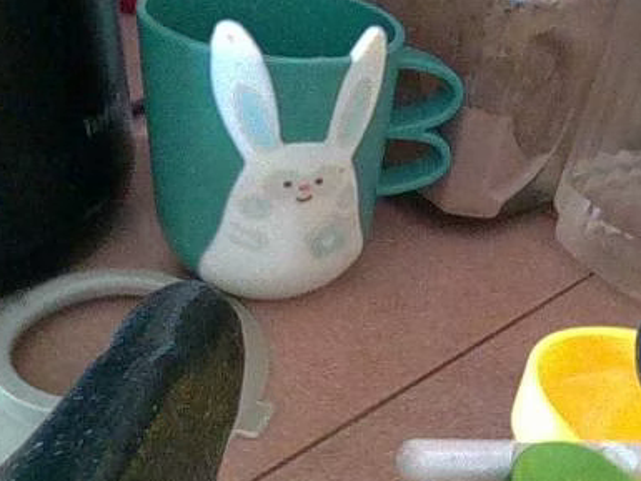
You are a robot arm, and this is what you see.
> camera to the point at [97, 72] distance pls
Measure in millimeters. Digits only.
233
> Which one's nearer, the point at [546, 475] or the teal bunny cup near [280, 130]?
point at [546, 475]
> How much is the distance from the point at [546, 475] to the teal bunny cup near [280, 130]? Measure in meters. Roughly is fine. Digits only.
0.12
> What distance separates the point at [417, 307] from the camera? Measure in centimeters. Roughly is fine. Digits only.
25
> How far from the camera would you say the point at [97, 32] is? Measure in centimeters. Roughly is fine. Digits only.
23
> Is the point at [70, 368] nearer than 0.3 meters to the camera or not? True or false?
True
